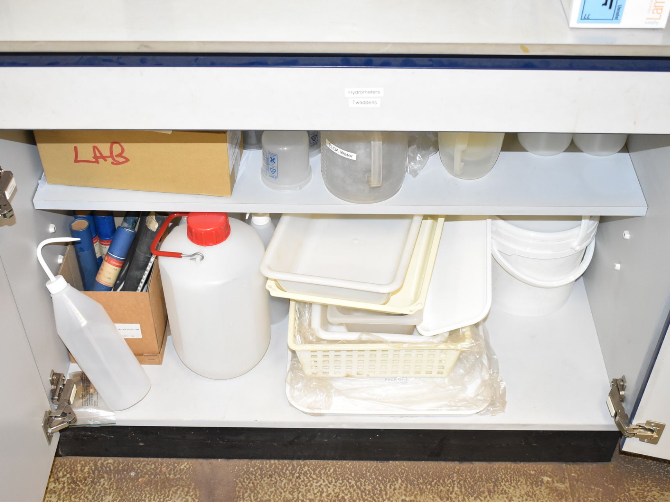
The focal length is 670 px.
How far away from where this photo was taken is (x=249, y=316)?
131 centimetres

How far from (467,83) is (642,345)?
63 centimetres

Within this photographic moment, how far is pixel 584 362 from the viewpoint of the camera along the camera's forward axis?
1.41 meters

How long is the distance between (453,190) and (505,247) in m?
0.28

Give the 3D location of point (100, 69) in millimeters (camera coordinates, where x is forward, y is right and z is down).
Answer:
(890, -311, -241)

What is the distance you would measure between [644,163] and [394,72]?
0.57m

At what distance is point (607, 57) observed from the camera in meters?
0.91

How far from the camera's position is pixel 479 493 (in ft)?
4.45

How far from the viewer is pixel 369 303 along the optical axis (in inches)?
47.7

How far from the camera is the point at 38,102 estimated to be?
0.92 meters

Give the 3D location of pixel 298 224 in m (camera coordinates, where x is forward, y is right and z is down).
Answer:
(1.34, -0.07, -0.05)

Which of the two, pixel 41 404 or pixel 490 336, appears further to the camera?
pixel 490 336

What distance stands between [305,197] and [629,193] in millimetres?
581

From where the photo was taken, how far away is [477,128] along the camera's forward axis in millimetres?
951

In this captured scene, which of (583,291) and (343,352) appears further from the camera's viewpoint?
(583,291)

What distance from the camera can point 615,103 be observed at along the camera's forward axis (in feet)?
3.04

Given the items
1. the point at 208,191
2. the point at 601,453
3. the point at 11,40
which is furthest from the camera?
the point at 601,453

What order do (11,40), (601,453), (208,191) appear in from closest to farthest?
1. (11,40)
2. (208,191)
3. (601,453)

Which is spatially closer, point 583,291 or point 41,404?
point 41,404

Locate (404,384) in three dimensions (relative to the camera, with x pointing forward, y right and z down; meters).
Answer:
(1.37, 0.14, 0.27)

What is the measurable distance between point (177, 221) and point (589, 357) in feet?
3.01

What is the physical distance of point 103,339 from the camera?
125 centimetres

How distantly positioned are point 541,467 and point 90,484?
3.05 ft
